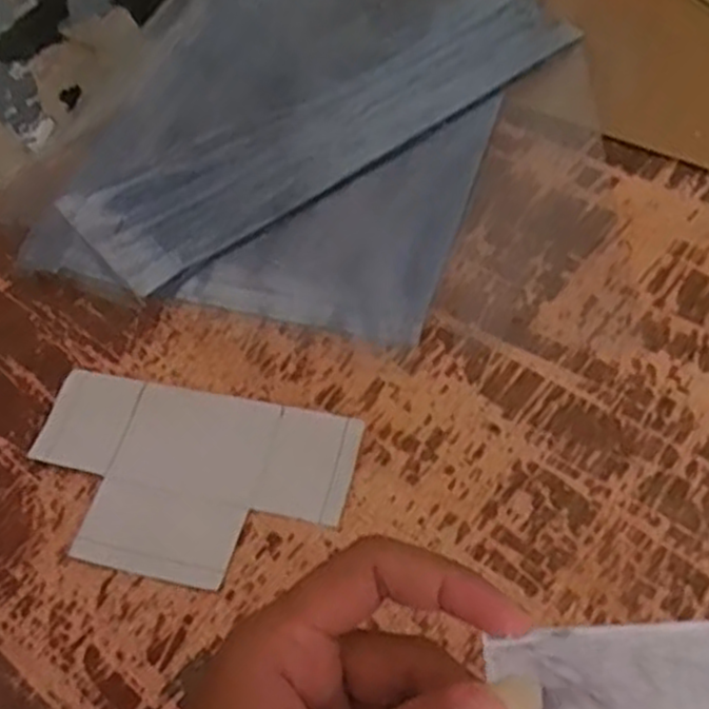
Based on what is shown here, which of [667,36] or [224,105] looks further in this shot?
[667,36]

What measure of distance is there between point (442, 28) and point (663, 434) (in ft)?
1.207

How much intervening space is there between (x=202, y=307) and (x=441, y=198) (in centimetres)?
17.3

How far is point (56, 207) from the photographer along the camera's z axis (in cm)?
53.6

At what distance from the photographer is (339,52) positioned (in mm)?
636

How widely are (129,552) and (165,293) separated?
0.170m

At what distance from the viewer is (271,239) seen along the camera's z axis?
51.6 cm

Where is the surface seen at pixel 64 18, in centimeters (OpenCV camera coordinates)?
(-33.7, -39.0, 96.3)

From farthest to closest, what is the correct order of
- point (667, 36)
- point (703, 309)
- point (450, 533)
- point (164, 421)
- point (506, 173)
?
point (667, 36)
point (506, 173)
point (703, 309)
point (164, 421)
point (450, 533)

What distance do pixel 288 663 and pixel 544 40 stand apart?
0.543m

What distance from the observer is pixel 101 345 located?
477 millimetres

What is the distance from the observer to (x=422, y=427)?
0.427 meters

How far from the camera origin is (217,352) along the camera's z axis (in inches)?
18.50

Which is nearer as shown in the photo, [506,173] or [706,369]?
[706,369]

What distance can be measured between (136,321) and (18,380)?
75 mm

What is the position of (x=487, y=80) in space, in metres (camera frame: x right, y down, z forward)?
(0.096, -0.198, 0.607)

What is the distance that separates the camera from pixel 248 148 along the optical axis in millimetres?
566

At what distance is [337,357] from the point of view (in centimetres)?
45.9

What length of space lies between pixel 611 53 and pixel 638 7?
0.252 ft

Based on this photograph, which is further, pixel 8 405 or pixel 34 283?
pixel 34 283

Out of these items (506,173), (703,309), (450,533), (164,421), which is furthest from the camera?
(506,173)

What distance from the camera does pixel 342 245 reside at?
20.29 inches

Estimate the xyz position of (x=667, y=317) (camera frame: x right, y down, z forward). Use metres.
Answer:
(0.178, -0.020, 0.470)
